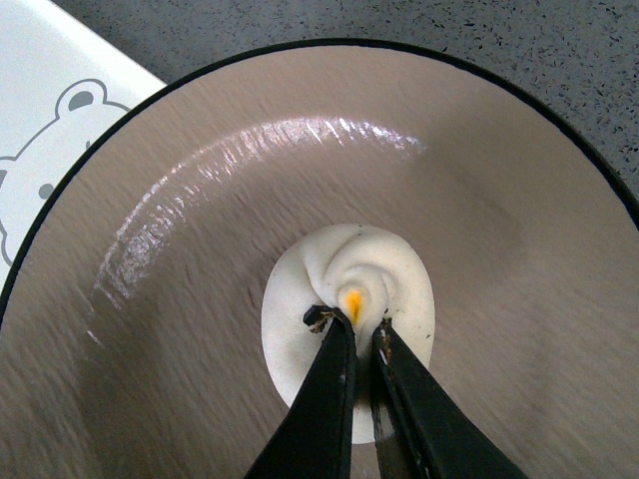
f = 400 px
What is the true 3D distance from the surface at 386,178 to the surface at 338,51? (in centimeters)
5 cm
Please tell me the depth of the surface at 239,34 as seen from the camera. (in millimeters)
230 mm
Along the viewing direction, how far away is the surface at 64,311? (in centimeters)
14 cm
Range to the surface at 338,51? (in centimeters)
15 cm
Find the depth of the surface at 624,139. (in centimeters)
17 cm
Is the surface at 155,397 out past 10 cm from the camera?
yes
